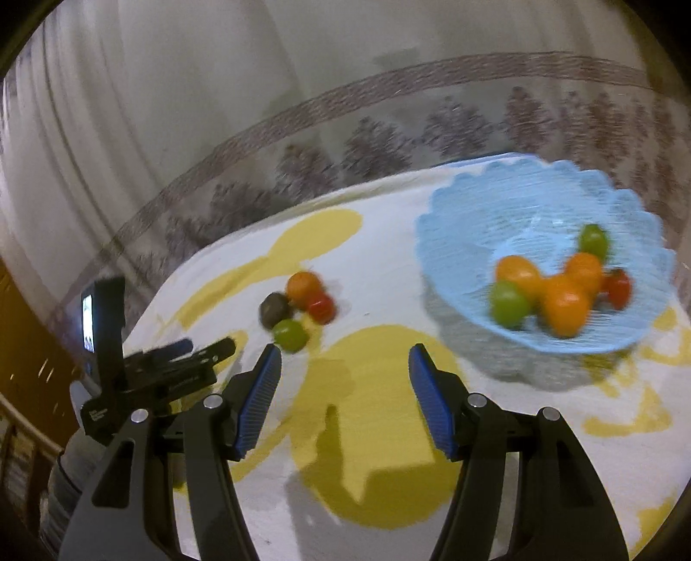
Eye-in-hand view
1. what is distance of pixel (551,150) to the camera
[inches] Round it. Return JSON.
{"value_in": 14}
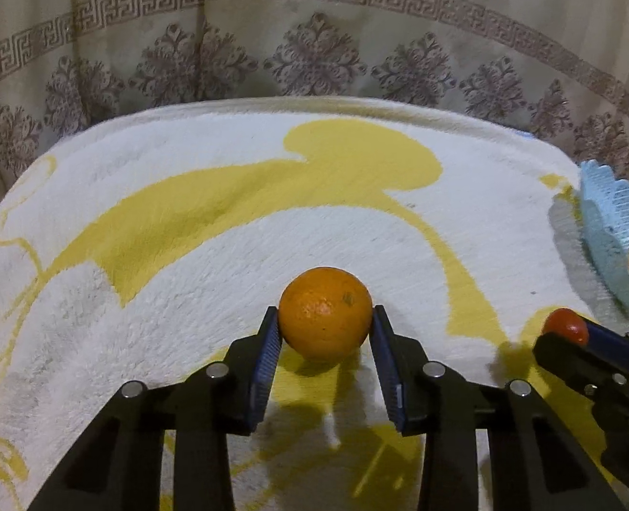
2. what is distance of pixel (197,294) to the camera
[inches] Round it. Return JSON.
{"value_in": 6}
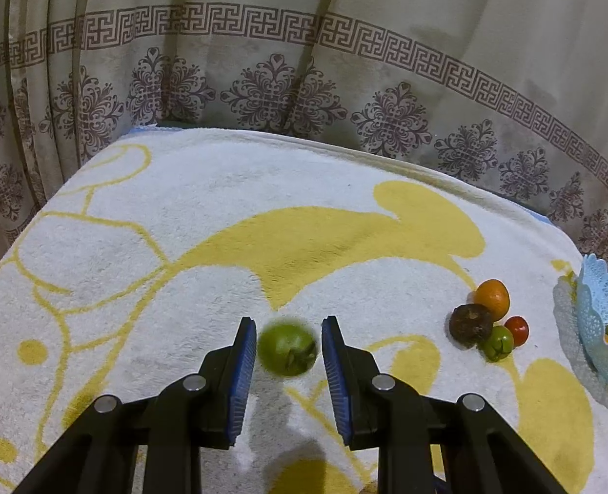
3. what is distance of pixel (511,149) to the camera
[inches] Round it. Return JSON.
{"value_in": 17}
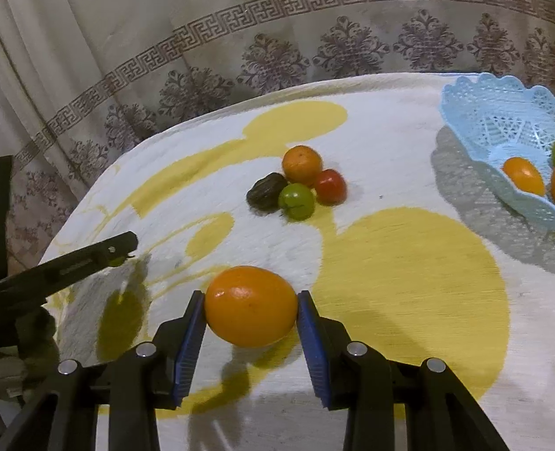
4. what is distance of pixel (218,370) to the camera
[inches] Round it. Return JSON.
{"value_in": 6}
